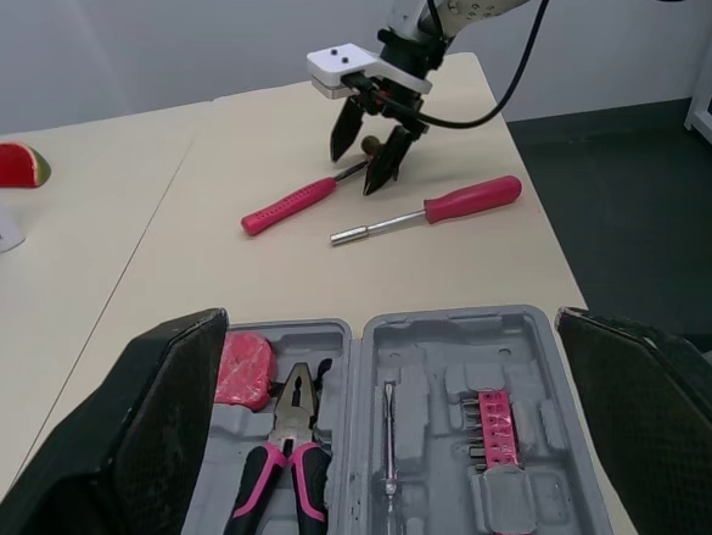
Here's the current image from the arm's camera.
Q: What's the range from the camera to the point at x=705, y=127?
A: Close to 151.7 centimetres.
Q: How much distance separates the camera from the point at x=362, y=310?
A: It's roughly 36.6 centimetres from the lens.
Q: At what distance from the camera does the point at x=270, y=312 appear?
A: 38.3 centimetres.
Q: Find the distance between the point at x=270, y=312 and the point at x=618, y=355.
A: Around 32.5 centimetres, point to point.
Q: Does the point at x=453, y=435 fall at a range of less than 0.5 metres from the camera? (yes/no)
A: Yes
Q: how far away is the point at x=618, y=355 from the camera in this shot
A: That's 7.8 centimetres.
